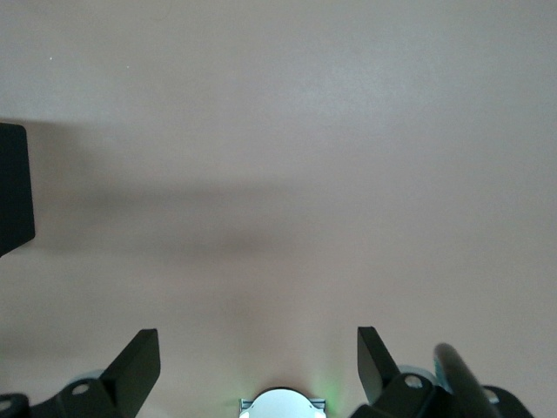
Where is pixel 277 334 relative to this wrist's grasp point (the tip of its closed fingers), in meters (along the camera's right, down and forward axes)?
(0.004, 0.195, 0.525)

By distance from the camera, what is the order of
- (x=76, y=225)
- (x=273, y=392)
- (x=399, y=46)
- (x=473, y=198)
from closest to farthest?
(x=399, y=46), (x=473, y=198), (x=76, y=225), (x=273, y=392)

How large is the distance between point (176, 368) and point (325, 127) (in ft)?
1.924

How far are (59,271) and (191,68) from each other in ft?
1.585

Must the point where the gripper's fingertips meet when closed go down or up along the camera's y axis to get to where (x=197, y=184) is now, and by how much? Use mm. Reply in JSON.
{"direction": "up", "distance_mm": 108}

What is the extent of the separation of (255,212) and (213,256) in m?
0.121

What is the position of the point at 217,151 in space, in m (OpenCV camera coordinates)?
(-0.115, -0.105, 0.609)

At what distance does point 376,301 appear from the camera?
661mm

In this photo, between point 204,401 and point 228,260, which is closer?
point 228,260

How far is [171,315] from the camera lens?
0.689m

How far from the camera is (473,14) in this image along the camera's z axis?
53.8 centimetres

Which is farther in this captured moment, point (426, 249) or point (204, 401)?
point (204, 401)

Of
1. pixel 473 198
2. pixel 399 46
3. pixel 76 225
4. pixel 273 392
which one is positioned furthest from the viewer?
pixel 273 392

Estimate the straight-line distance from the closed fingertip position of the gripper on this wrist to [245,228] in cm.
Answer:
47.9

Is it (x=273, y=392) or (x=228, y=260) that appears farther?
(x=273, y=392)

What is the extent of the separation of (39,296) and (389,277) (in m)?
0.714

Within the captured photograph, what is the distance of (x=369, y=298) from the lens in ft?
2.167

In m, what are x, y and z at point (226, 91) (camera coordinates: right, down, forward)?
(-0.094, -0.207, 0.583)

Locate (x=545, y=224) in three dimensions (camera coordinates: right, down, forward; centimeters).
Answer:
(48.4, 2.5, 61.0)

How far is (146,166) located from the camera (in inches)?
24.44

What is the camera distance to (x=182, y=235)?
64.8 centimetres

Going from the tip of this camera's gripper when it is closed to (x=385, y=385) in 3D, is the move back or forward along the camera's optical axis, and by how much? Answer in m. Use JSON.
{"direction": "back", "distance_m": 0.051}

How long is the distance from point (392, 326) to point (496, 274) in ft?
0.719

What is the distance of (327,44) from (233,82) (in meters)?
0.170

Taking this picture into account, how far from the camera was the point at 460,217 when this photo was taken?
0.615 m

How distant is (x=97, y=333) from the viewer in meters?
0.708

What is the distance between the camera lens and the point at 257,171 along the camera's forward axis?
2.012 feet
